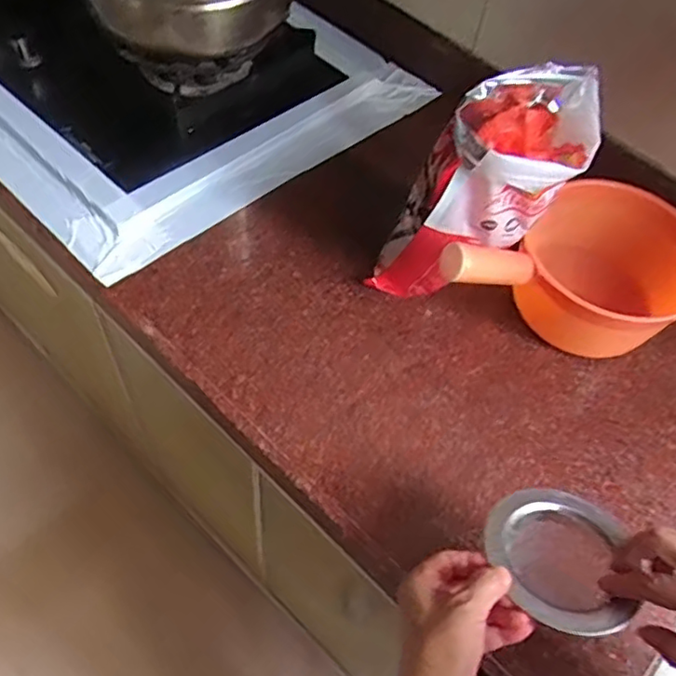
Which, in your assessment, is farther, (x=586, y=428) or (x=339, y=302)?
(x=339, y=302)

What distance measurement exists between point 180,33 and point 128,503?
2.844 feet

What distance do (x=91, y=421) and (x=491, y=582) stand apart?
1.086 m

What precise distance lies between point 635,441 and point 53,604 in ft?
3.416

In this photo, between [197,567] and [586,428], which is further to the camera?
[197,567]

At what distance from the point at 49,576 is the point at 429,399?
908 millimetres

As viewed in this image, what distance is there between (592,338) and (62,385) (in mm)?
1099

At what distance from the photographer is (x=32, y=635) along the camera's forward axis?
3.750 ft

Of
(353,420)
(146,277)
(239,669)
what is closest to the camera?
(353,420)

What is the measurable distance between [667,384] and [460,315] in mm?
221

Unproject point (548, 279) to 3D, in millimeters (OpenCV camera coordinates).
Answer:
(199, -55, 607)

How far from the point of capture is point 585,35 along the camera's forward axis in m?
0.684

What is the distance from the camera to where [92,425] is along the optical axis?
4.274 feet

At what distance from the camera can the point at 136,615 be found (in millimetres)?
1167

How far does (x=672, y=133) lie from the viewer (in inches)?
25.84

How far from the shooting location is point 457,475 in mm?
594

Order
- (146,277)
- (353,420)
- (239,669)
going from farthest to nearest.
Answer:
(239,669)
(146,277)
(353,420)

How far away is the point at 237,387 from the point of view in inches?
24.41

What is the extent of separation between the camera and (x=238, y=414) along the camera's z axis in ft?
1.984

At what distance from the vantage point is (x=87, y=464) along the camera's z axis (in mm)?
1271

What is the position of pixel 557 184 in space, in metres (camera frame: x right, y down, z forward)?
(0.185, -0.129, 0.543)

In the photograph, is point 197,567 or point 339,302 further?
point 197,567

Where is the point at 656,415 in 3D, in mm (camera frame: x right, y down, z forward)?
(316, 77, 638)
